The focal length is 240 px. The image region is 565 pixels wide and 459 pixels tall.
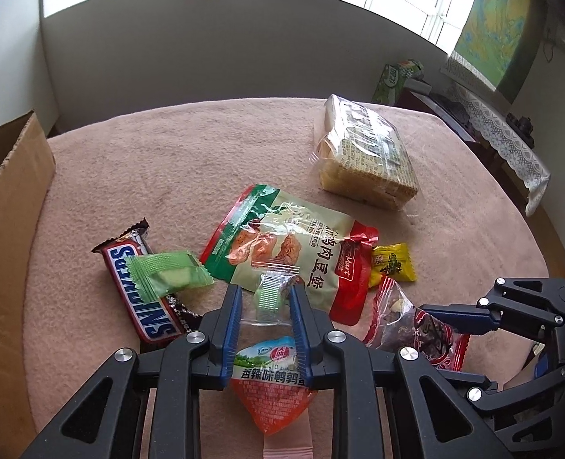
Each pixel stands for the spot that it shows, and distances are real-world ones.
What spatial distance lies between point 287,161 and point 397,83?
806 millimetres

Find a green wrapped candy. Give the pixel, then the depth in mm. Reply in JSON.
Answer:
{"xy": [168, 275], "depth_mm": 102}

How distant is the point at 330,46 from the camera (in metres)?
0.59

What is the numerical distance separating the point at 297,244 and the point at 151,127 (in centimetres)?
18.0

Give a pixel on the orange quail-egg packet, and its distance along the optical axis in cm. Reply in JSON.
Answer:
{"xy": [276, 384], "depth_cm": 8.3}

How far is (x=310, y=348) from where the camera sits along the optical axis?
2.89 inches

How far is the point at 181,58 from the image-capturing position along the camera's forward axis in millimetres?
470

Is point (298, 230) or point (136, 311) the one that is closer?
point (136, 311)

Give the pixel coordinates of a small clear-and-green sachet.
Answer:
[270, 294]

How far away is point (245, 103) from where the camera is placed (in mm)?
243

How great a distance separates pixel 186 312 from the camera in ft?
0.33

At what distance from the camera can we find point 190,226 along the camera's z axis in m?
0.14

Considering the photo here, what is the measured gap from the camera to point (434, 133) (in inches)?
13.02

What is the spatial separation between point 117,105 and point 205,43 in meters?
0.29

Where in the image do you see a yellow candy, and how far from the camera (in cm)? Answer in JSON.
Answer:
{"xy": [394, 266], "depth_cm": 14.2}

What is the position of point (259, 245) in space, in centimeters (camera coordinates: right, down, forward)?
(-1.3, 0.9, 13.5)

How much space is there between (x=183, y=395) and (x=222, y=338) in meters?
0.03

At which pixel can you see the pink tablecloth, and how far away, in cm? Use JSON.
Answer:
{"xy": [152, 164], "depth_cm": 16.5}

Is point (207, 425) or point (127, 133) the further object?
point (127, 133)

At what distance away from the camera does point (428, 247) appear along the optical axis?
0.564ft

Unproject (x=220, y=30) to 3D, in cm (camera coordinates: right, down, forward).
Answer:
(-14.7, -51.2, 44.6)

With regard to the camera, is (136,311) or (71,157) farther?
(71,157)
